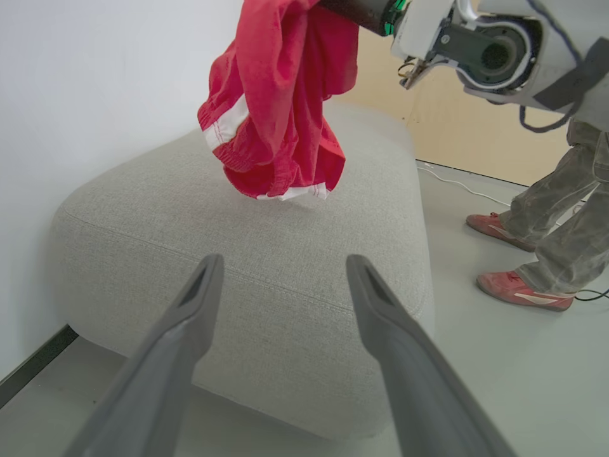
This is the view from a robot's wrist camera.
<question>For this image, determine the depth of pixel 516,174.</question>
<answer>68.7in</answer>
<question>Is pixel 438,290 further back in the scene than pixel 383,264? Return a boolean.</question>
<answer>true</answer>
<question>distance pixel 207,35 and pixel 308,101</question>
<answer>23.4in</answer>
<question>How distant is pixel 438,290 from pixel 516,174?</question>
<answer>48.3in</answer>
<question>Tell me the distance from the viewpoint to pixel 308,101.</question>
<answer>10.9in</answer>
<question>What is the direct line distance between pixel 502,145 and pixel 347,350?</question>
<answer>69.2in</answer>
